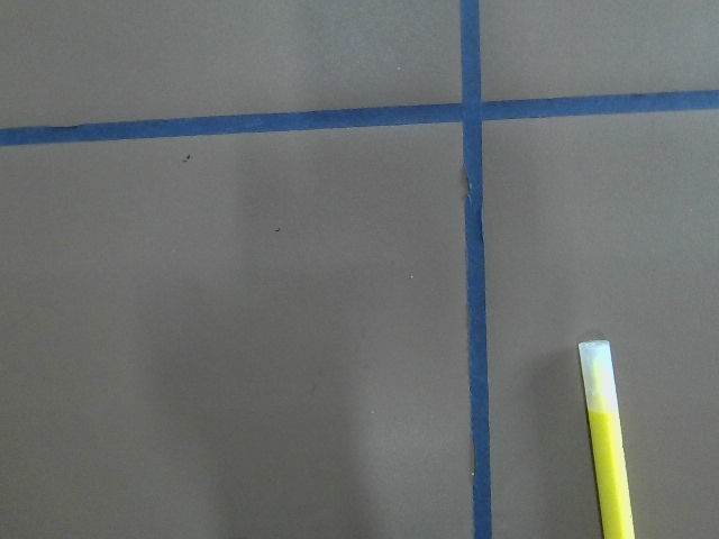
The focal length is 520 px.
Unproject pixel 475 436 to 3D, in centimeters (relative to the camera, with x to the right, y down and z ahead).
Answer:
(6.4, 9.4, 29.1)

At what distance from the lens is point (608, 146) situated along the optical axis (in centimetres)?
28.1

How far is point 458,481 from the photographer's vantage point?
0.958 feet

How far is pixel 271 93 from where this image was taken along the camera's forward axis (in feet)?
0.949

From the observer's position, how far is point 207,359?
0.296m

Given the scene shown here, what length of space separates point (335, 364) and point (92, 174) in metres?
0.175

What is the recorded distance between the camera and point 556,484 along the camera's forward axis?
289 mm

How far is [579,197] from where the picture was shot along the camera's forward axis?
283mm

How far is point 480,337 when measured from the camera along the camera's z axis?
28.9 centimetres

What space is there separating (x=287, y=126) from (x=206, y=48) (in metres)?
0.063

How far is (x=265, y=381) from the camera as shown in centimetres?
29.5

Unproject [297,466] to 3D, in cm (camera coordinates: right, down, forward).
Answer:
(-3.6, 11.3, 29.6)

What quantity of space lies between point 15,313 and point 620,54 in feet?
1.213

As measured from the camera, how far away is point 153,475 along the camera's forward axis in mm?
300

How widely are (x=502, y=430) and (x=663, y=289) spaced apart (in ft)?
0.384

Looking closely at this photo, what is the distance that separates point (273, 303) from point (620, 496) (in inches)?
8.59

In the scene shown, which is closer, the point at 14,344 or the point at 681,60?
the point at 681,60

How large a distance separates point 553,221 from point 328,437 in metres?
0.174

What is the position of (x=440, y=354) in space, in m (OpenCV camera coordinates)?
(0.045, 0.048, 0.290)
